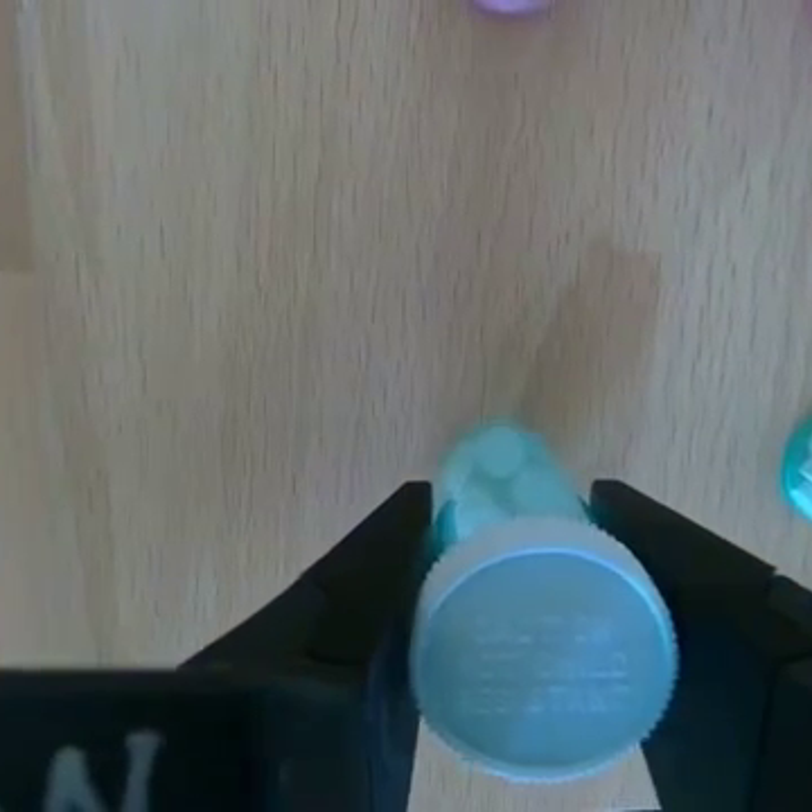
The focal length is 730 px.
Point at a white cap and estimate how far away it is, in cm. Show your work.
Position in the image: (544, 643)
Endpoints: (413, 648), (677, 648)
Span in pixels = 677 - 413 = 264 px
True span: about 2.6 cm
Depth = focal length * true span / span in pixels = 730 * 2.6 / 264 = 7.2 cm
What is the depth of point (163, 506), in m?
0.123
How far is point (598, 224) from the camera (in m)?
0.120
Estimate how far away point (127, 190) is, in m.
0.112
